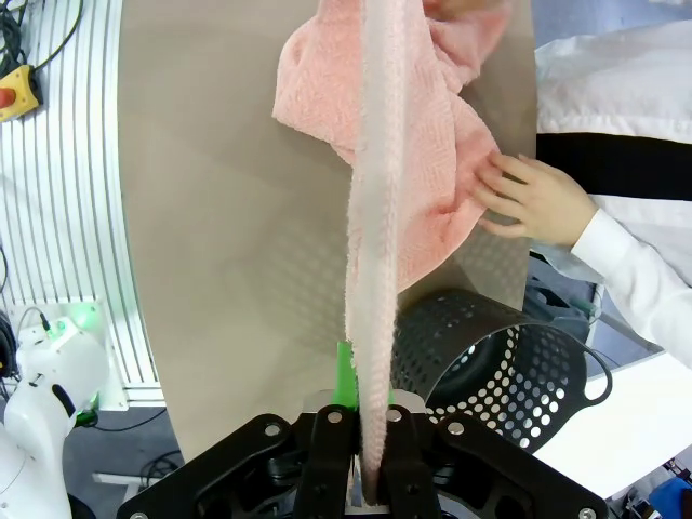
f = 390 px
[request] depth from camera for the point at (x=496, y=105)
[m]
[reply] Approx. 0.508 metres.
[request] The point at (x=301, y=39) to the point at (x=496, y=105), how far, in m?
[reply] Approx. 0.294 metres.
[request] Compute the norm of the vector from the point at (x=602, y=479) to the point at (x=476, y=152). [m]
[reply] Approx. 1.111 metres.
[request] Looking at this photo, what's the depth of the point at (x=476, y=152), in m?
[reply] Approx. 0.473 metres.
[request] From where the camera is, is the point at (x=554, y=275) the more distant one compared to the point at (x=602, y=479)? True or false?
[reply] True.
[request] how far away is the point at (x=341, y=249) from the camera in this shot
[m]
[reply] Approx. 0.528 metres.
[request] If I'm looking through this camera, how far away is the point at (x=593, y=464), in m?
[reply] Approx. 0.850 metres.
[request] How far away from the viewer does the point at (x=301, y=39) sit, in m?
[reply] Approx. 0.397 metres.
